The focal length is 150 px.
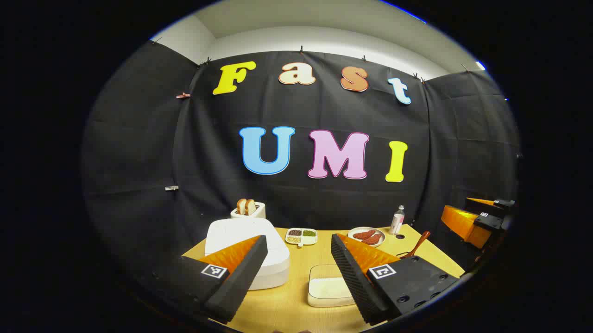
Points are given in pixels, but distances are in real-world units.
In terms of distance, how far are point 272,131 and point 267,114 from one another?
127 mm

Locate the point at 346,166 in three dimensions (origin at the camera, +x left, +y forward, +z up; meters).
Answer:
(-0.287, 0.826, 0.016)

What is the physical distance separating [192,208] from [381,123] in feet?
4.565

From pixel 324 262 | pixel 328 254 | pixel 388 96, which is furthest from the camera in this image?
pixel 388 96

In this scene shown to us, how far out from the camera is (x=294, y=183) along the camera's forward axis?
0.838 meters

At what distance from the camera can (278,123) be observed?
827mm

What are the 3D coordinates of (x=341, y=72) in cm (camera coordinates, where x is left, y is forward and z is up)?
(-29.7, 76.1, 73.5)

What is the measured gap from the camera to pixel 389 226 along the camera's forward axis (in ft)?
2.655

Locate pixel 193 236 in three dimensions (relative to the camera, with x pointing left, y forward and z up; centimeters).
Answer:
(73.5, 75.0, -54.3)

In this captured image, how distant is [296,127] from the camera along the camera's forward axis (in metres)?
0.825

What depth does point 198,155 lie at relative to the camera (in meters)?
0.817

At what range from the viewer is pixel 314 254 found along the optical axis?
53.6 centimetres

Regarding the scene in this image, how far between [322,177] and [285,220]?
14.54 inches

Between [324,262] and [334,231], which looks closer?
[324,262]

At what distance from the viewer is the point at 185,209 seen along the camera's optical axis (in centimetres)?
76.3

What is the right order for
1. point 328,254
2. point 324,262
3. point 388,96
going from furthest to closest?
1. point 388,96
2. point 328,254
3. point 324,262

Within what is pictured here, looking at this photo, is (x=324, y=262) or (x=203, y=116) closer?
(x=324, y=262)

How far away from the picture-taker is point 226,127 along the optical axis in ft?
2.731

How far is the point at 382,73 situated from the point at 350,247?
122.9 centimetres

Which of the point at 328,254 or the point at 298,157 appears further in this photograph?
the point at 298,157

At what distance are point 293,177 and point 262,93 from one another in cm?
63.4

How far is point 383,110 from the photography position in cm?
76.8

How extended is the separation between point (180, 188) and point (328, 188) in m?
0.970
